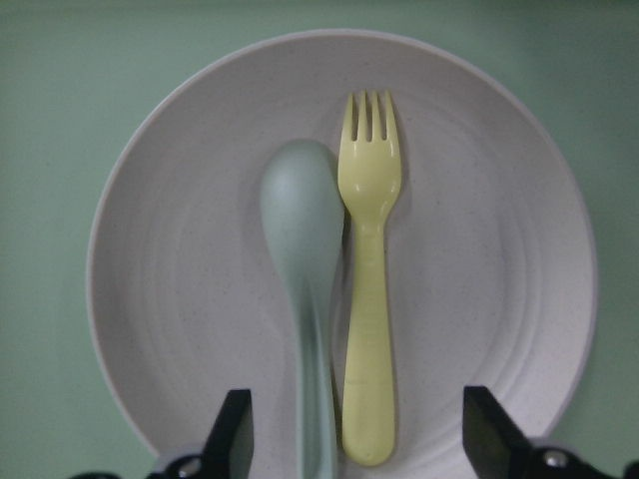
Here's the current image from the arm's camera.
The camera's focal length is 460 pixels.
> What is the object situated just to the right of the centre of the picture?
It is a yellow fork.
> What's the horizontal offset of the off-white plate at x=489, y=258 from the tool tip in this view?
right 6.1 cm
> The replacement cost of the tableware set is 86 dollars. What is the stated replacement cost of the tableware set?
The stated replacement cost is 86 dollars.
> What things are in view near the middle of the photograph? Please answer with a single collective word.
Cutlery
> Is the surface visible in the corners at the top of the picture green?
Yes, it is green.
